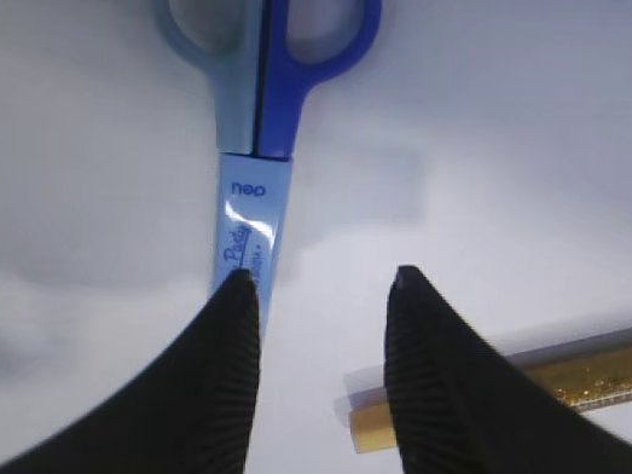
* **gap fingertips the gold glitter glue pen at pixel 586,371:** 91mm
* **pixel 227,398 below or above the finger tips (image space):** below
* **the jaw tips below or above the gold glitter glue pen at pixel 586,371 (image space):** above
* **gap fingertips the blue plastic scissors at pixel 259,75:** 54mm
